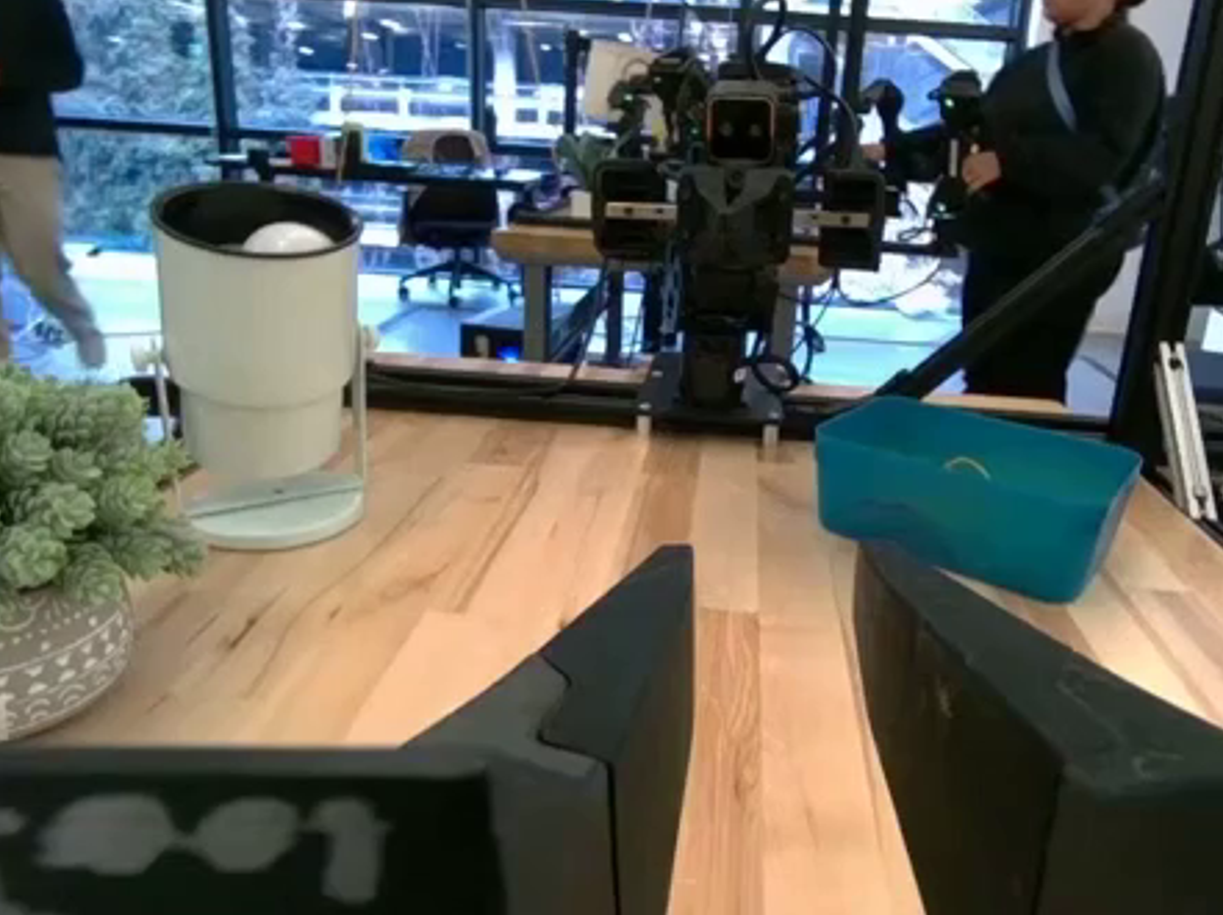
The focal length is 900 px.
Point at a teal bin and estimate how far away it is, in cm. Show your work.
Position in the image: (988, 492)
Edges: (819, 449), (1113, 533)
Size in pixels = sqrt((1113 - 819)^2 + (533 - 449)^2) = 306 px
True size: about 17.8 cm
Distance = focal length * true size / size in pixels = 900 * 17.8 / 306 = 52.4 cm
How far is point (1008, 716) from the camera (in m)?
0.066
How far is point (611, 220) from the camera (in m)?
0.607
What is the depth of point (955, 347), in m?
0.748
